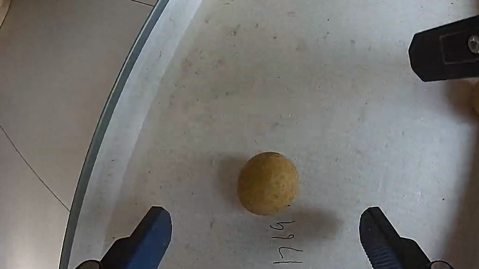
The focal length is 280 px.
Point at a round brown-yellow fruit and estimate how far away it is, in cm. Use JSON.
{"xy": [268, 177], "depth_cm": 11.3}
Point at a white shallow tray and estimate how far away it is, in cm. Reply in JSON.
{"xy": [276, 40], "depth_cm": 15.2}
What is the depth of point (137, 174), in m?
0.144
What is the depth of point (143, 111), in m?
0.143
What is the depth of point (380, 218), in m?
0.098
